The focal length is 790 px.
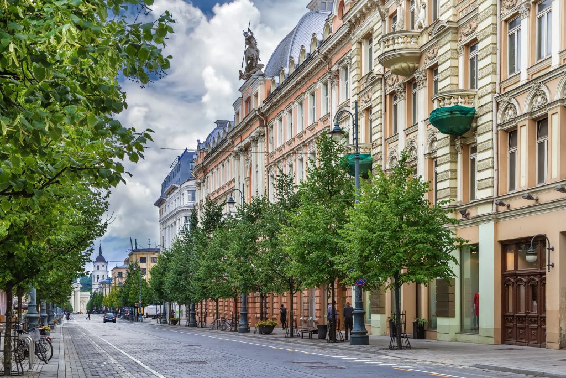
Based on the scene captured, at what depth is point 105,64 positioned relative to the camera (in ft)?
30.0

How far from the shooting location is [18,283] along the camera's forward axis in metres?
20.5

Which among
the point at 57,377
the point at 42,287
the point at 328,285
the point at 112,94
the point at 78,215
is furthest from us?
the point at 42,287

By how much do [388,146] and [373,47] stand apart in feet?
17.6

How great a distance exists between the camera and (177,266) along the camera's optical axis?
2785 inches

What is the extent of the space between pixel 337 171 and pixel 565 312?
13.3 m

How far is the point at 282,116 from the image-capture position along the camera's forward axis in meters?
58.3

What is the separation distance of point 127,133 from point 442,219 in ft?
63.8

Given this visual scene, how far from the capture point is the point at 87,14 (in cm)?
945

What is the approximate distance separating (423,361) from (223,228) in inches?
1499

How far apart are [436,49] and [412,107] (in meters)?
3.75

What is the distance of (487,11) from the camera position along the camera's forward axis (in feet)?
92.6

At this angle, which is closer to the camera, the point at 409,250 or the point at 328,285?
the point at 409,250

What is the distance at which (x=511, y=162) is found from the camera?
27156 mm

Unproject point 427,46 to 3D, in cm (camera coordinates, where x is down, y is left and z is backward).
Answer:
(-588, -599, -3288)

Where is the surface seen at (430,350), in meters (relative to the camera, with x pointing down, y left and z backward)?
(5.09, -4.64, -25.03)

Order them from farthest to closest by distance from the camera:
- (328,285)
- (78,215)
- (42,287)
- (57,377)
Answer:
(42,287)
(328,285)
(78,215)
(57,377)

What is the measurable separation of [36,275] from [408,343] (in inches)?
493

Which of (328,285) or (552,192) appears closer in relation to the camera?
(552,192)

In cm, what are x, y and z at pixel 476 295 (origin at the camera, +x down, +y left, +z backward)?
(388, -706, -2902)

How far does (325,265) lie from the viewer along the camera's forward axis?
1268 inches

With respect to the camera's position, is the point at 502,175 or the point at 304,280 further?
the point at 304,280

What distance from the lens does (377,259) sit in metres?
26.5
